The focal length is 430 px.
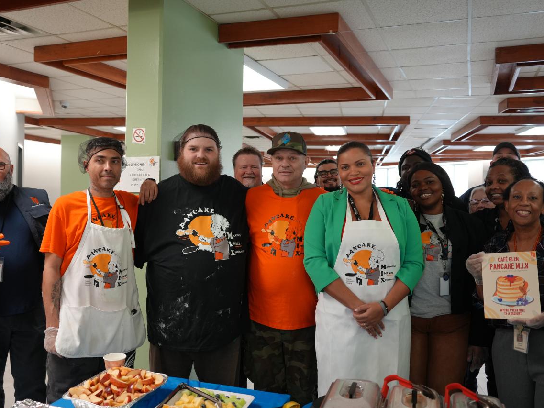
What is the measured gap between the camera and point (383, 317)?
2.08 m

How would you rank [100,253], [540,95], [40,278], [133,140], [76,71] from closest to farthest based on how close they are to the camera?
[100,253] < [40,278] < [133,140] < [76,71] < [540,95]

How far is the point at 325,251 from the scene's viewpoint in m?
2.16

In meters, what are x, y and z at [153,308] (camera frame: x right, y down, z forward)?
(-0.62, 0.55, 2.24)

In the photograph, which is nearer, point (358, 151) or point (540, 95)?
point (358, 151)

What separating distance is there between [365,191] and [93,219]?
1.36 meters

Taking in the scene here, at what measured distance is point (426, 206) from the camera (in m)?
2.47

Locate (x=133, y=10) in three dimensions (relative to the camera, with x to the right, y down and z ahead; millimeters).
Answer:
(-1030, -1440, 3194)

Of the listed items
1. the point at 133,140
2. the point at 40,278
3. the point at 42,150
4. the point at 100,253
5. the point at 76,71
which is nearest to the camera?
the point at 100,253

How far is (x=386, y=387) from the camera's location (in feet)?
4.23

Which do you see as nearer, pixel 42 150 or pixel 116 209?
pixel 116 209

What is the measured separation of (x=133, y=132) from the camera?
3244 mm

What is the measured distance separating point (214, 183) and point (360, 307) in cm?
100

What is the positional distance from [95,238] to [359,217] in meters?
1.29

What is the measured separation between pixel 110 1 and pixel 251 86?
2.64 metres

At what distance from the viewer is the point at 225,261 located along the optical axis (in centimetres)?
223

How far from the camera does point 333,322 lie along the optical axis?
2.09 m

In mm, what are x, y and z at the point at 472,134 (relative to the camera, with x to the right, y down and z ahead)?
(4296, -1484, 9353)

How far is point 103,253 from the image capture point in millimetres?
2045

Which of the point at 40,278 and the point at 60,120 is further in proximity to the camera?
the point at 60,120

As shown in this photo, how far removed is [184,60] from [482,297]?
8.75 ft

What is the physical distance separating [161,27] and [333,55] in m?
1.73

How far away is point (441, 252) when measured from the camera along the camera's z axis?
7.76 ft
